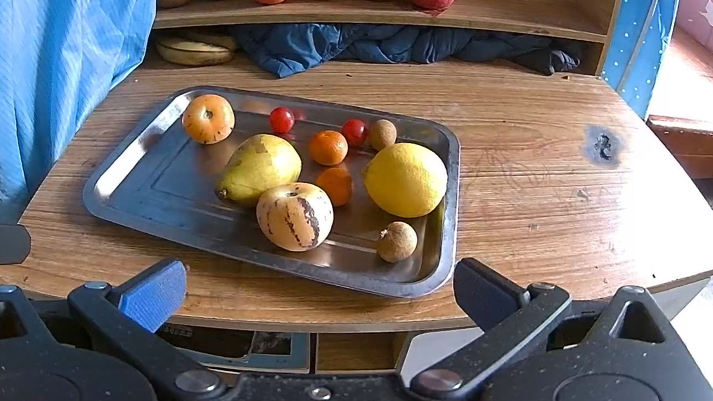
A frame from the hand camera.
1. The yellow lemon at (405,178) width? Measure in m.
0.057 m.
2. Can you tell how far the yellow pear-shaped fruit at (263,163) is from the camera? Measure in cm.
29.3 cm.
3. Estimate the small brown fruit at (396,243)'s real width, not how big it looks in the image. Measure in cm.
2.9 cm.
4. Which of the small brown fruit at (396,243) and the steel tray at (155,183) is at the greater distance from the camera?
The steel tray.
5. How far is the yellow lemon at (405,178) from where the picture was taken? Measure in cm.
28.4 cm.
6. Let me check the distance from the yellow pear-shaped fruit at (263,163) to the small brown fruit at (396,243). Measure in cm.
10.8 cm.
